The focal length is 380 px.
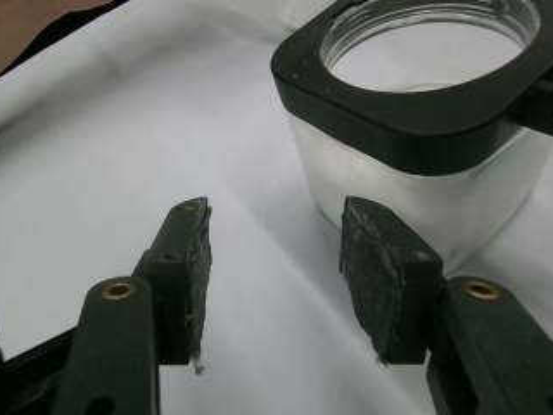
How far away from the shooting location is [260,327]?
15.6cm

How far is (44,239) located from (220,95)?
14.9 centimetres

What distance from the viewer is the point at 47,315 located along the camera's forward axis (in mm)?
186

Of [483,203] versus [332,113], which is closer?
[332,113]

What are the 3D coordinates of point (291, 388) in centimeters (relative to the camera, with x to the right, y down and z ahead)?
(0.5, 6.7, 13.9)

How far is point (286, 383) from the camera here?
5.52 inches

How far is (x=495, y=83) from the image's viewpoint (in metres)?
0.090

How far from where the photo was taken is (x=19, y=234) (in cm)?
23.0

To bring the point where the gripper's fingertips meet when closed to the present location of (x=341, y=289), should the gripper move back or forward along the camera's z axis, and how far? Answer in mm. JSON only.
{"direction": "forward", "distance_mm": 44}

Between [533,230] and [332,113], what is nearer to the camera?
[332,113]

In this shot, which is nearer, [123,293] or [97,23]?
[123,293]

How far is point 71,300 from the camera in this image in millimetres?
188

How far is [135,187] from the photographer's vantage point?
227 mm

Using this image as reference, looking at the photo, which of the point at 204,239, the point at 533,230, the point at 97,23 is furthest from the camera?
the point at 97,23

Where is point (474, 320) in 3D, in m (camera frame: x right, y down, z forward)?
(0.032, 0.018, 0.063)

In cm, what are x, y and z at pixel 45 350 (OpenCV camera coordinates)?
(-4.0, 2.5, 6.2)

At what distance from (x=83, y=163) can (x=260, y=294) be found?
0.572 ft

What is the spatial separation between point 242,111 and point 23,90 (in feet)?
0.874

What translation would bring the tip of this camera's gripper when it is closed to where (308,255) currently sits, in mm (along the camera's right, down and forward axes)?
(14, 15, 57)

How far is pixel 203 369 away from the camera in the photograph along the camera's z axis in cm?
14.9

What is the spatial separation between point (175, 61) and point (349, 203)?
267mm

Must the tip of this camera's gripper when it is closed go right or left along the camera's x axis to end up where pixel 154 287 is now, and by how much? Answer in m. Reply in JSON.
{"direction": "left", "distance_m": 0.023}

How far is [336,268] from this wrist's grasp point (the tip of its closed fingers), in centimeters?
6.0

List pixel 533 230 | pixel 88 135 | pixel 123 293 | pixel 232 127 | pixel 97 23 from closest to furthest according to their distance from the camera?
pixel 123 293 < pixel 533 230 < pixel 232 127 < pixel 88 135 < pixel 97 23

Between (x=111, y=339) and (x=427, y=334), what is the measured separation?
0.189 ft

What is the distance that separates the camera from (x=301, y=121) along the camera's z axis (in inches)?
5.19

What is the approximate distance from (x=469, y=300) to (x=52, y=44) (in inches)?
19.83
